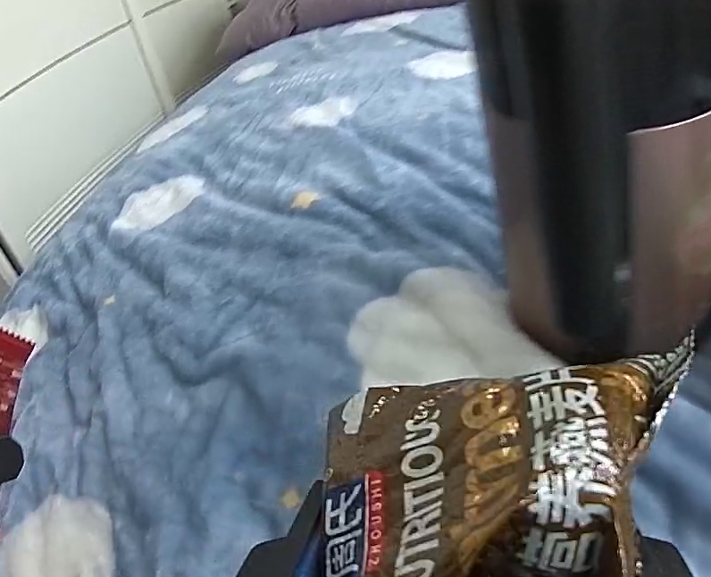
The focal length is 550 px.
| range to the spot at (343, 435) | 11 centimeters |
| estimated depth of the spot at (580, 468) | 7 centimeters |
| the spot at (172, 61) vs the spot at (379, 213) farther | the spot at (172, 61) |
| the spot at (172, 61) ↔ the spot at (343, 435) distance | 173 centimeters |
| closer one (the spot at (673, 433), the spot at (20, 196)) | the spot at (673, 433) |
| the spot at (464, 141) depth (from camera) | 54 centimeters |
| Distance (the spot at (464, 141), the spot at (379, 213)) | 14 centimeters |
